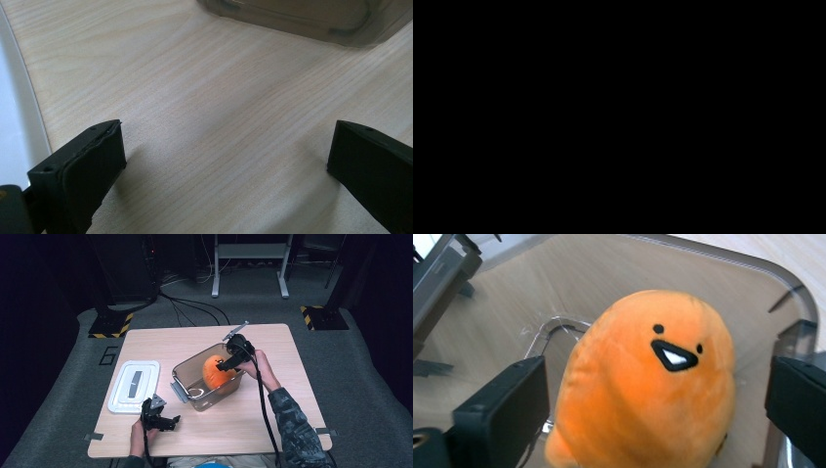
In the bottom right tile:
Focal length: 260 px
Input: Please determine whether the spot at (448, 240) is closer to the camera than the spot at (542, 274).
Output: Yes.
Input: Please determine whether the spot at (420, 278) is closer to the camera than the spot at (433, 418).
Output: Yes.
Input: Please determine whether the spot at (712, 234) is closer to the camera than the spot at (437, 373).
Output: No.
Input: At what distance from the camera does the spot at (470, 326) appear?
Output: 12.2 inches.
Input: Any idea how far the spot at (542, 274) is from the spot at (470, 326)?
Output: 4.1 inches.
